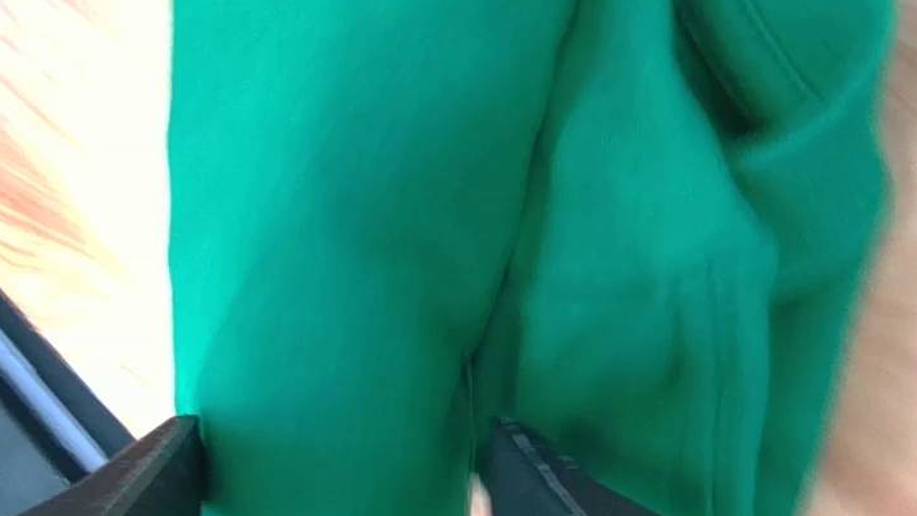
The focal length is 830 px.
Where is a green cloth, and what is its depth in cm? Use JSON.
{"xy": [529, 170], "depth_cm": 13.4}
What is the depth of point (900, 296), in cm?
12.8
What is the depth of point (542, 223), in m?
0.133
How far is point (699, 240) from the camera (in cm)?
12.2
